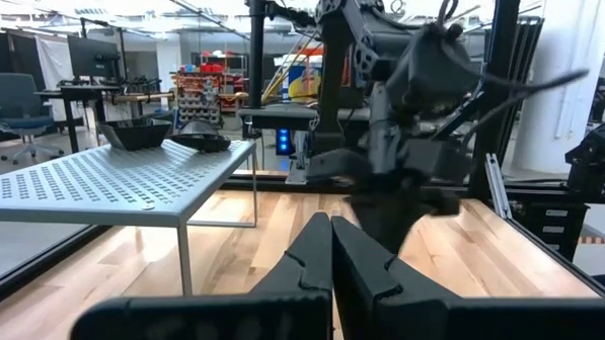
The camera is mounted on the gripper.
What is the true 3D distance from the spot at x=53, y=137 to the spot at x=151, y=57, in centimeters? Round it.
162 cm
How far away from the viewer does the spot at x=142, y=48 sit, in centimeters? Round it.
444 cm
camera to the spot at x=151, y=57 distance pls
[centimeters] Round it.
448 cm
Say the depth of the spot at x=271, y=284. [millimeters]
62 mm
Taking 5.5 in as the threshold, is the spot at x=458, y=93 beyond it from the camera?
yes
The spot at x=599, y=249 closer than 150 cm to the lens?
no
